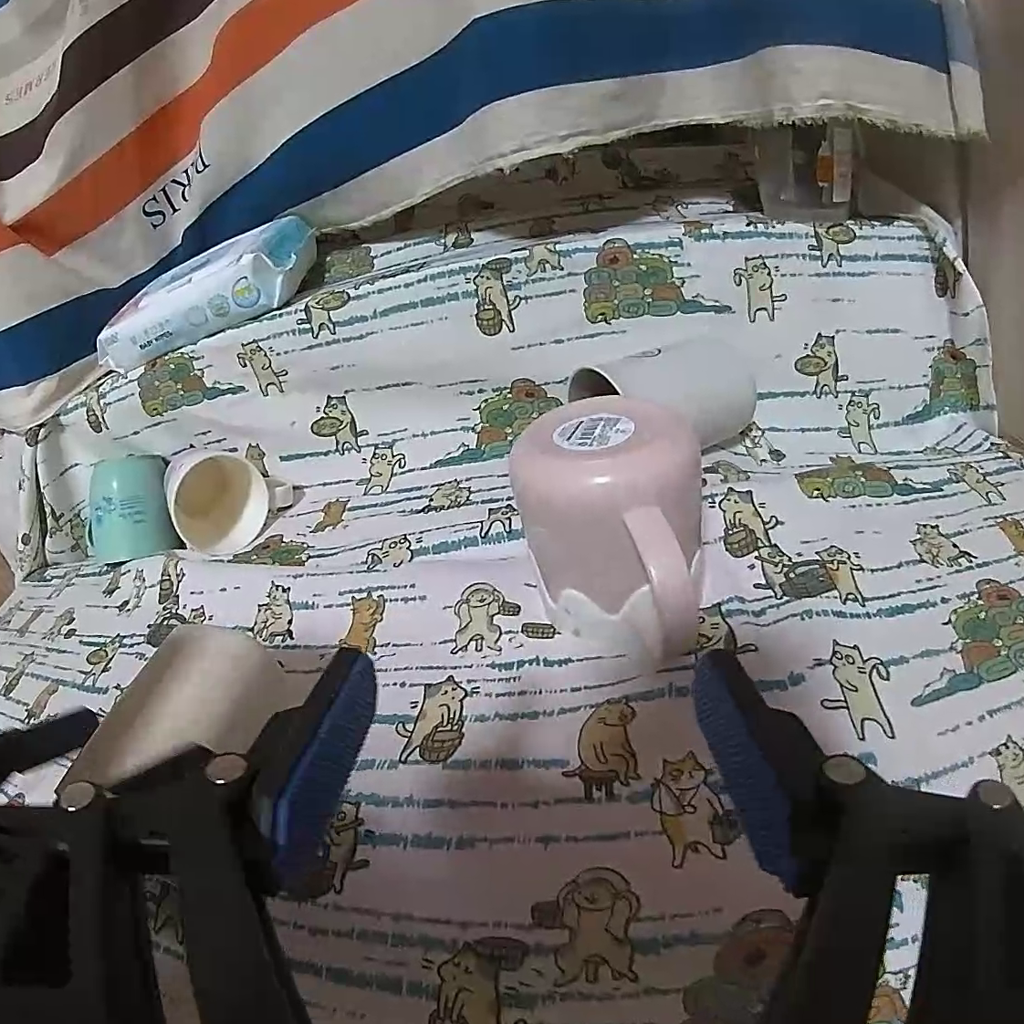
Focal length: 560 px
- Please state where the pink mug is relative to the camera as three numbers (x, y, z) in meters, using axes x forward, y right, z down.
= (0.210, 0.027, -0.014)
